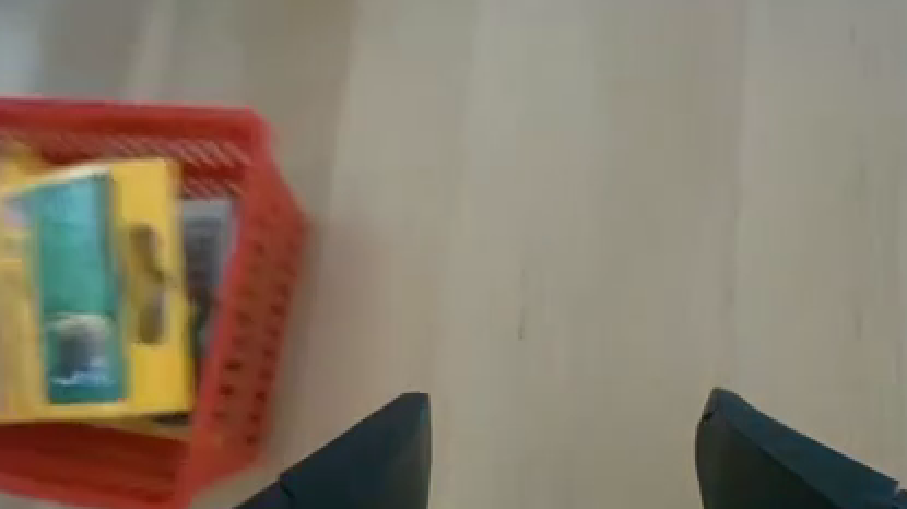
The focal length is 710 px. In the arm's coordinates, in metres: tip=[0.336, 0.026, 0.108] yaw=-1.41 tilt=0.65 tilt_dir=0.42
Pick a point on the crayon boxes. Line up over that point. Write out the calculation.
Crayon boxes: at (55, 293)
Where the gripper would land: (603, 467)
Gap right in the picture ≈ -0.149 m
Gap up in the picture ≈ 0.048 m
Picture right, in the arm's axes = (cos(yaw), sin(yaw)) = (cos(-1.41), sin(-1.41)) = (0.160, -0.987)
Picture up, in the arm's axes = (-sin(yaw), cos(yaw)) = (0.987, 0.160)
Move = gap right · picture right + gap up · picture up = -0.149 · (0.160, -0.987) + 0.048 · (0.987, 0.160) = (0.024, 0.155) m
Goal = tip + move = (0.336, 0.026) + (0.024, 0.155) = (0.360, 0.181) m
Length of the move = √(0.024² + 0.155²) = 0.157 m
Lined up before moving (within 0.02 m)? 0.157 ≥ 0.02, so no
